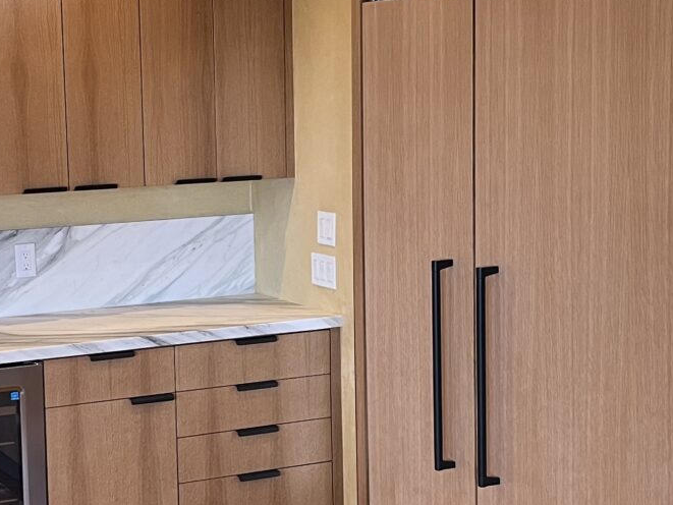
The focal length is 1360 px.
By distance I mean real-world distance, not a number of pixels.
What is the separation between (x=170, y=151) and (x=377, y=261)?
158cm

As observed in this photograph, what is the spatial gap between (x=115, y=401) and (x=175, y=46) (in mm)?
1206

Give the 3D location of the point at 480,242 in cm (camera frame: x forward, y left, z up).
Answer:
(281, -28, 2)

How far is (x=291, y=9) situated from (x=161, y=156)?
0.68m

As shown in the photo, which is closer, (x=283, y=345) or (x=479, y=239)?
(x=479, y=239)

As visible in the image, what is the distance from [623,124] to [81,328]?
233cm

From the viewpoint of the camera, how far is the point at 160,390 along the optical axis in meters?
4.20

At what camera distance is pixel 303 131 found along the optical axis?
183 inches

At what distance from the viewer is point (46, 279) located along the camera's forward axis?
4664 mm

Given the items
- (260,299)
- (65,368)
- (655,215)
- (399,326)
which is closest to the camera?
(655,215)

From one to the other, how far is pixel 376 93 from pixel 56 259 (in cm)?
197

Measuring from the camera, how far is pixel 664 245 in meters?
2.40

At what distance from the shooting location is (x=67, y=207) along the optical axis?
4683 millimetres

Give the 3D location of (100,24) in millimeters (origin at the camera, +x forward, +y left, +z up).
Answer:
(4344, 764, 737)

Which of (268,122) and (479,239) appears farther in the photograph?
(268,122)

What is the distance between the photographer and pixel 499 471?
2831mm

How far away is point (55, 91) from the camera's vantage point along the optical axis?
4.29m

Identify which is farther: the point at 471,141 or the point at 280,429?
the point at 280,429

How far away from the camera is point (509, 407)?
2.78 meters

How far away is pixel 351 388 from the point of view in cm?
444

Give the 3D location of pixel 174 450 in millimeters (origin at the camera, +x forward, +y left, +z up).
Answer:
(4243, 510, -623)

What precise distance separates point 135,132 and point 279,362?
0.89 m

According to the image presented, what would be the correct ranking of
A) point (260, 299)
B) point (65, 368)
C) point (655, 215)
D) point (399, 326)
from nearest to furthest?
point (655, 215), point (399, 326), point (65, 368), point (260, 299)
